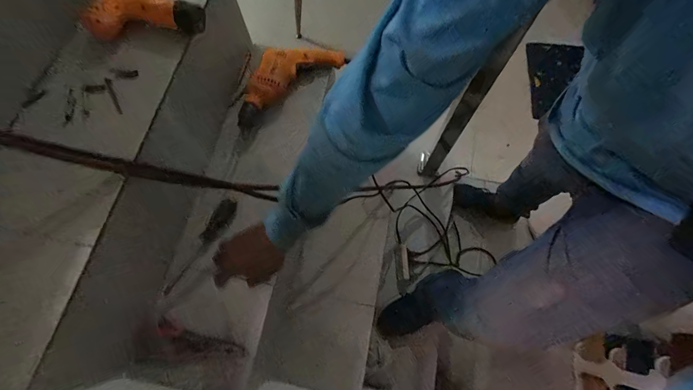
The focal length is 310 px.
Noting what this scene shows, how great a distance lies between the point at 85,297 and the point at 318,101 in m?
0.643

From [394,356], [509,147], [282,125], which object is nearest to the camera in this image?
[282,125]

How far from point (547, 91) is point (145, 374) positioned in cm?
197.0

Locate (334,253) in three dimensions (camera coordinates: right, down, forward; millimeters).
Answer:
(-33, 164, 857)

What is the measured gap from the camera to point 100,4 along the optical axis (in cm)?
56.9

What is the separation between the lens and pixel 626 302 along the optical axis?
1.458 ft

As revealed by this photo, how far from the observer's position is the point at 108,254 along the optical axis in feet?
1.896

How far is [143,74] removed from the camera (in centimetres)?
61.0

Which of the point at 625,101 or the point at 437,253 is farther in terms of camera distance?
the point at 437,253

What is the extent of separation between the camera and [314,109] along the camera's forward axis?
32.34 inches

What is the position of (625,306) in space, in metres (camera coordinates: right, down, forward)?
(0.401, 0.160, 0.444)

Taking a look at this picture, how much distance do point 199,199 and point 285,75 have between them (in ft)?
1.197

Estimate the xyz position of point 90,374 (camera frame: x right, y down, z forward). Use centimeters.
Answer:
(-44.0, 30.8, 53.2)

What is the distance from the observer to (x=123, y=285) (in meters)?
0.594

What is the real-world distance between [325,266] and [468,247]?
68.6 centimetres

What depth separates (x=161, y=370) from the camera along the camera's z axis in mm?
573

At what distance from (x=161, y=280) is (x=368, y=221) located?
0.527 m

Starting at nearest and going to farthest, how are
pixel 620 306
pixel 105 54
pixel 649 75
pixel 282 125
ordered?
pixel 649 75
pixel 620 306
pixel 105 54
pixel 282 125

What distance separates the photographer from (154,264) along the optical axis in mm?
628

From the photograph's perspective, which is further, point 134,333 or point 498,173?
point 498,173

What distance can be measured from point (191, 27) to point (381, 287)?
0.874 m

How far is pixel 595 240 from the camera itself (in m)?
0.490

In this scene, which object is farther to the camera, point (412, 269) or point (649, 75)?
point (412, 269)
